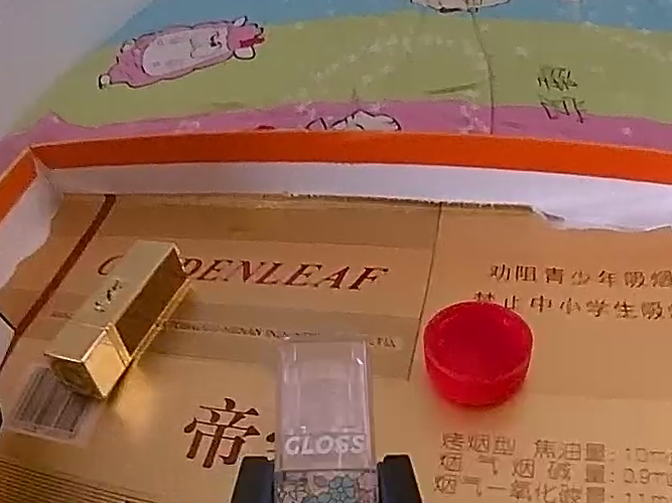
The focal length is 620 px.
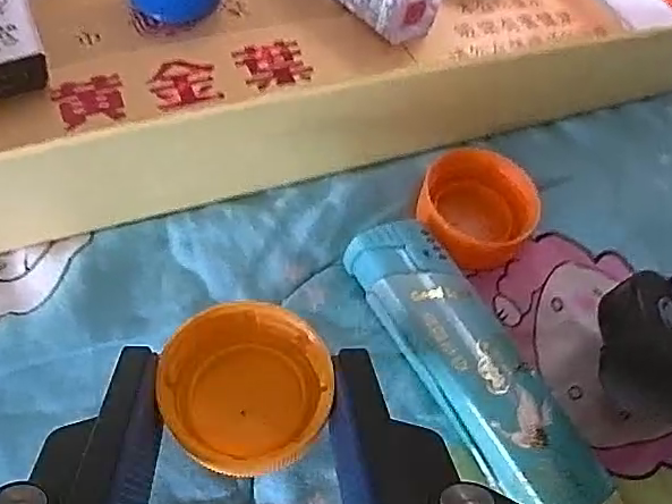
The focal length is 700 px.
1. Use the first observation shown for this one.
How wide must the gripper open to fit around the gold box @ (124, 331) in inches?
roughly 1.0 inches
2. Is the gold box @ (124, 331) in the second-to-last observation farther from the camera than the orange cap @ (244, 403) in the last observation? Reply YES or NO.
YES
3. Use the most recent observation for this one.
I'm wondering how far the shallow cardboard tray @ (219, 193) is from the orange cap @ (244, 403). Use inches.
roughly 2.5 inches
